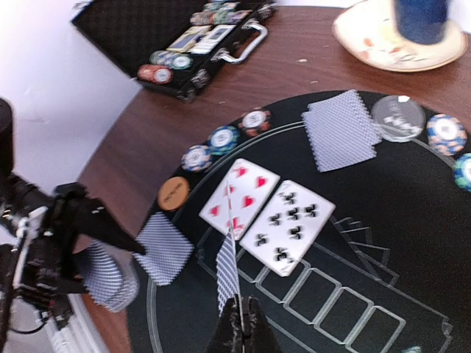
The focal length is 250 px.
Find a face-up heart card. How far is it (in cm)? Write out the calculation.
Position in the image: (251, 183)
Endpoints: (217, 229), (260, 166)
Size in pixels = √((260 − 217)² + (229 − 166)²) = 76 px
True size ≈ 8.7 cm
Depth = focal length × true size ÷ size in pixels = 250 × 8.7 ÷ 76 = 28.6 cm
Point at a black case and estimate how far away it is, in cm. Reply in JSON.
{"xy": [128, 29], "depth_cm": 45.8}
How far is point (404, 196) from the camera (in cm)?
20.4
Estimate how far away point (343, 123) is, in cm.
26.6
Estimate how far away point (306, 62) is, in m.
0.342
